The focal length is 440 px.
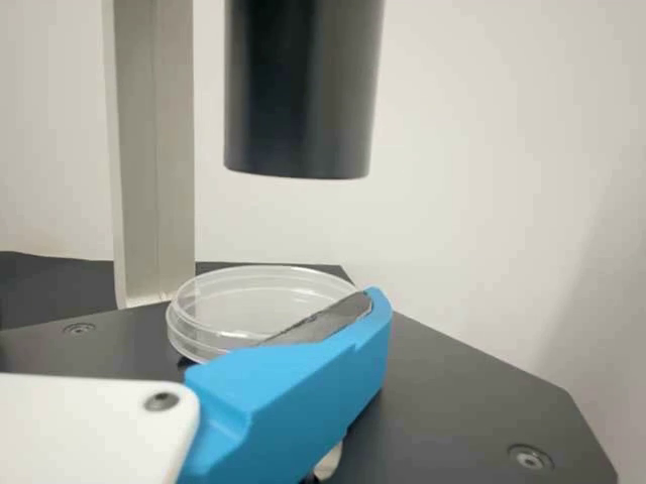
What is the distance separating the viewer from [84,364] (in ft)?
0.504

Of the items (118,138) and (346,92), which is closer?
(346,92)

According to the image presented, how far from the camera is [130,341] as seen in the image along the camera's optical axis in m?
0.172

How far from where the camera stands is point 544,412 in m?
0.136

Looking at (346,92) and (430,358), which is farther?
(430,358)

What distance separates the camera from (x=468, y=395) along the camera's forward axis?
143mm

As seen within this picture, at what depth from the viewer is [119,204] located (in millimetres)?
219

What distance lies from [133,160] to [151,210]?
27mm

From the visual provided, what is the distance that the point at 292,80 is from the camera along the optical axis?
0.113m

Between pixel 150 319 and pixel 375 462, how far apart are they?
0.399 feet

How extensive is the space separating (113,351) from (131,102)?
0.117 meters

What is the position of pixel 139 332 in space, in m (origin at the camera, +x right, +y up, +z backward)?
(-0.072, -0.036, -0.179)

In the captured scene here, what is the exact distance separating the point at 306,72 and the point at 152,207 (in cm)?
14.6

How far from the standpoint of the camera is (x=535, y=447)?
0.121m

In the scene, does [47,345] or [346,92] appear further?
[47,345]

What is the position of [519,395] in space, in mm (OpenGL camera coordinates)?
(65, -50, -145)

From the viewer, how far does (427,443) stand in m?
0.120
